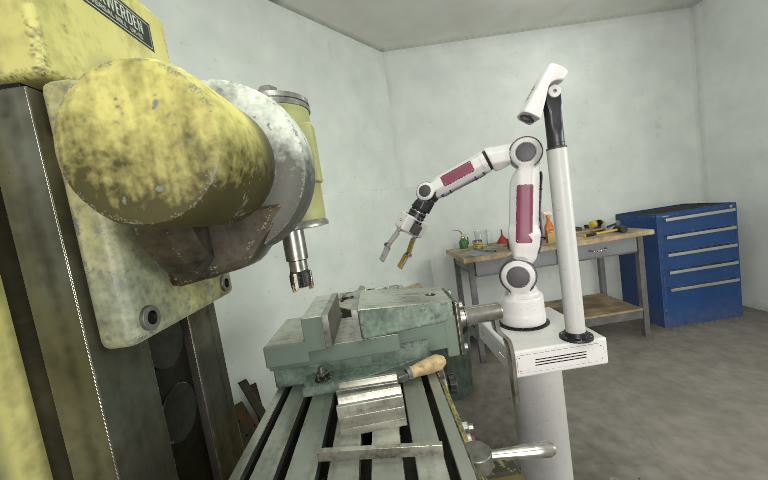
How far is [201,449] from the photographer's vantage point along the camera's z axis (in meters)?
0.546

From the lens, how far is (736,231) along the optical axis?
8.934 ft

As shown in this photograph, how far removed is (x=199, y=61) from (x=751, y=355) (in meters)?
3.875

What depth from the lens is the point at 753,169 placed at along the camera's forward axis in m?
2.729

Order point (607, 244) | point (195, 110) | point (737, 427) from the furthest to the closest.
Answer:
point (607, 244)
point (737, 427)
point (195, 110)

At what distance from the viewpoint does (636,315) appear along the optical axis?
2660 millimetres

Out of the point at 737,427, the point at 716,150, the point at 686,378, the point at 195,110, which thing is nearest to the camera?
the point at 195,110

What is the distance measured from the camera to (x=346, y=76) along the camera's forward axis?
2576 millimetres

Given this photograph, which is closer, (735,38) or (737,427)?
(737,427)

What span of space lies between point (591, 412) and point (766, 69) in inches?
117.26

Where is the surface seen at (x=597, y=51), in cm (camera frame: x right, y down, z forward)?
(196.3, -173.3, 302.0)

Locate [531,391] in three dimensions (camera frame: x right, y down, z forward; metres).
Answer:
(0.486, 0.499, 1.081)

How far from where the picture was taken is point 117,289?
1.195 ft

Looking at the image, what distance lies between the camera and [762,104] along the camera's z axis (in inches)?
102.39

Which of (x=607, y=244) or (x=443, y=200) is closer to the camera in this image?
(x=607, y=244)

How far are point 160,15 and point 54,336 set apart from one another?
6.090 ft

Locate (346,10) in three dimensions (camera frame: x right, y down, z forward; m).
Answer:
(-0.262, -1.601, 2.291)

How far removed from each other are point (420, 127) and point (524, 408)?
2506mm

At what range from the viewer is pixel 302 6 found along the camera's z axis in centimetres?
217.8

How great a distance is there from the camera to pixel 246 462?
1.529 feet

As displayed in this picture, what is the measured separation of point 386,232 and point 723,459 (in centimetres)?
217.0

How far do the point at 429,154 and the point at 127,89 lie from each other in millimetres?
2918

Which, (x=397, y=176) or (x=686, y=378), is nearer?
(x=686, y=378)
